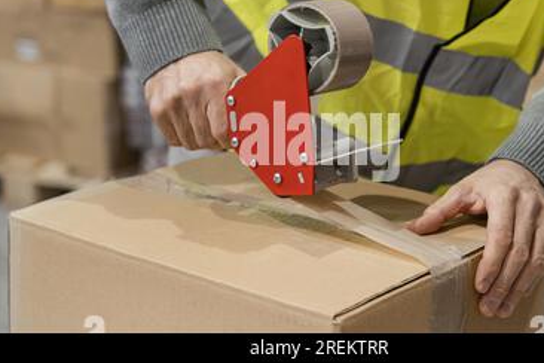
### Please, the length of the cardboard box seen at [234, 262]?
0.54 metres

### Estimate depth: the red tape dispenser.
1.82 metres

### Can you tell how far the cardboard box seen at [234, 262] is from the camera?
1.77 metres

